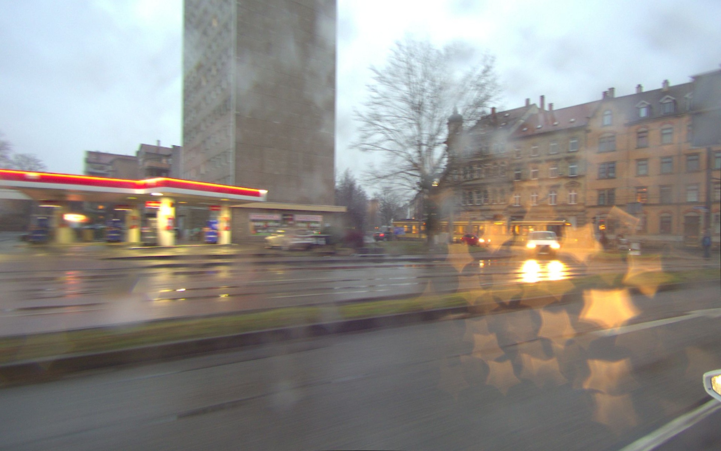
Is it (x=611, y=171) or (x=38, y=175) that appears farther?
(x=611, y=171)

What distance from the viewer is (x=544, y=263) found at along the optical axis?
26240mm

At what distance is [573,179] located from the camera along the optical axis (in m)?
51.8

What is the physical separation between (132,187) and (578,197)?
52.6 meters

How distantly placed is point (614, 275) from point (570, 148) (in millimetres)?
49836

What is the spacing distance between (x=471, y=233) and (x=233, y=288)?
128 ft

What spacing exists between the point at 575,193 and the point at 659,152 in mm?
10048

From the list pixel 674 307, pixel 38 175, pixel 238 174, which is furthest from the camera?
pixel 238 174

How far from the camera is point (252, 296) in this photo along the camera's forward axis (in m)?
29.2

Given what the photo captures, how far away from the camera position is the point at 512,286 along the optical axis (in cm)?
786

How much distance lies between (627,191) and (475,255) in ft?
114

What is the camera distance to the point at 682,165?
43454 millimetres

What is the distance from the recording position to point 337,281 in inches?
415

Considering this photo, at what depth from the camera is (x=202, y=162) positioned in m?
49.0

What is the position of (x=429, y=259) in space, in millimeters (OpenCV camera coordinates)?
(5018, 2309, 27986)

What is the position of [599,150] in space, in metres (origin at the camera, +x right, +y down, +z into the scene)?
(31.54, -10.00, 49.46)

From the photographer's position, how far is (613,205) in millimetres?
47927

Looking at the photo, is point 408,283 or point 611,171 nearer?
point 408,283

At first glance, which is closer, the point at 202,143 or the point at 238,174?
the point at 238,174

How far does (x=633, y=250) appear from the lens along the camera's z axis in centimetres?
2605

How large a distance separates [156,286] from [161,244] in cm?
1930

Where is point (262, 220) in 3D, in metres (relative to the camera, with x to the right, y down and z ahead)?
(-11.07, -0.85, 40.64)

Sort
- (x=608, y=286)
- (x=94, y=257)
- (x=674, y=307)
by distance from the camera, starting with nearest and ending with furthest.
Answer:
(x=674, y=307) → (x=608, y=286) → (x=94, y=257)
